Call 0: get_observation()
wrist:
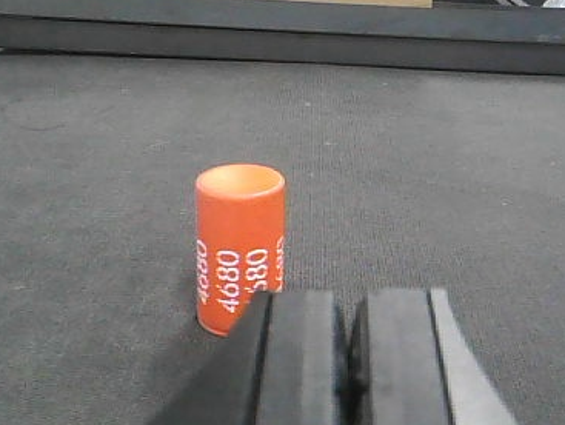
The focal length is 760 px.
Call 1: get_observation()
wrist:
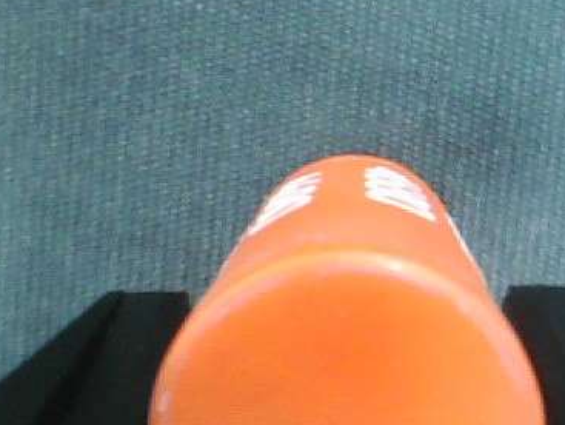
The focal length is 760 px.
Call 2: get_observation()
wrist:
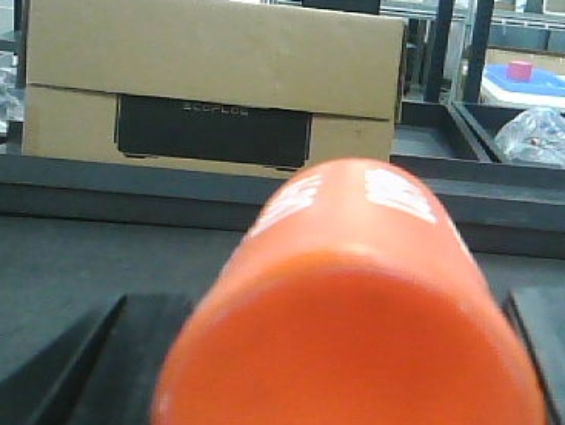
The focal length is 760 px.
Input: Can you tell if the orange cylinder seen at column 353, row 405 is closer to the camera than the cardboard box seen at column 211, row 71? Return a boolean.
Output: true
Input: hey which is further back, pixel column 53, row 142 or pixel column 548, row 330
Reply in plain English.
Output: From the camera's viewpoint, the farther of pixel column 53, row 142 and pixel column 548, row 330 is pixel column 53, row 142.
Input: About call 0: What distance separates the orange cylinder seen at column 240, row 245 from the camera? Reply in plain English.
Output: Seen from the camera, the orange cylinder seen at column 240, row 245 lies at a depth of 38.3 cm.
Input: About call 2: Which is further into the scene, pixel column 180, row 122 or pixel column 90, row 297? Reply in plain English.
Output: Depth comparison of pixel column 180, row 122 and pixel column 90, row 297: the farther is pixel column 180, row 122.
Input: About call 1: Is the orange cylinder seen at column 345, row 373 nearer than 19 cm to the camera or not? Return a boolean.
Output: true
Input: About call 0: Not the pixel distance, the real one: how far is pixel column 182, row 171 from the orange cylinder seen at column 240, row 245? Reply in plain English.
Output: Between pixel column 182, row 171 and the orange cylinder seen at column 240, row 245, the distance is 22.2 cm.
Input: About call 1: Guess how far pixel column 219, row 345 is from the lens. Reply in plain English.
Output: Pixel column 219, row 345 sits 8.2 cm from the camera.
